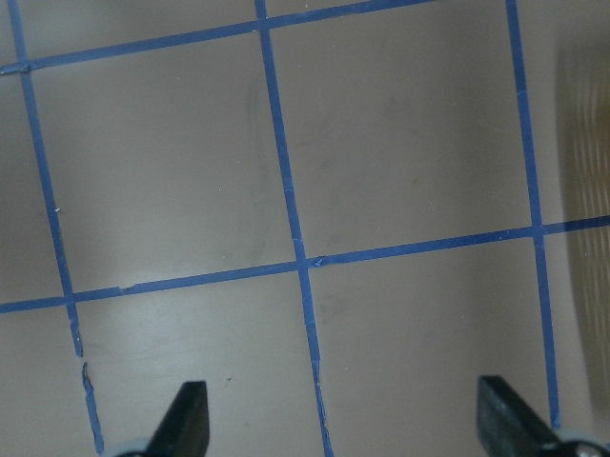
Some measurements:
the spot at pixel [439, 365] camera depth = 18.0 inches.
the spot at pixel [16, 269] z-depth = 18.0 inches.
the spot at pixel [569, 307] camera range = 17.6 inches.
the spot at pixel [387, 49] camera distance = 16.8 inches.
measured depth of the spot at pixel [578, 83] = 16.7 inches.
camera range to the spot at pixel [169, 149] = 17.4 inches.
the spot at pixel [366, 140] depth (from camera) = 17.1 inches.
